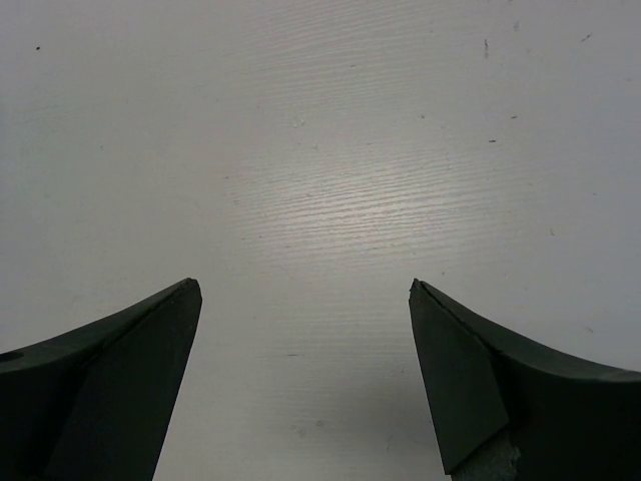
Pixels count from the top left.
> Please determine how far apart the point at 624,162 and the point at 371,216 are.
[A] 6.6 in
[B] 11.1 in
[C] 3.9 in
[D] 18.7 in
A
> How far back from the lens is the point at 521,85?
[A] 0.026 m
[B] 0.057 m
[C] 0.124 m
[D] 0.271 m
D
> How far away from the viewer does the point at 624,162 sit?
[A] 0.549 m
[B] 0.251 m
B
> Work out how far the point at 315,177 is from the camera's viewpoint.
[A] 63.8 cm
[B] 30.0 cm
B
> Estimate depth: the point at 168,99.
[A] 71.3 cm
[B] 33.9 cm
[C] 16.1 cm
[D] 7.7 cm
B
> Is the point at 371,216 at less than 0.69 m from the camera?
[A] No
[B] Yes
B
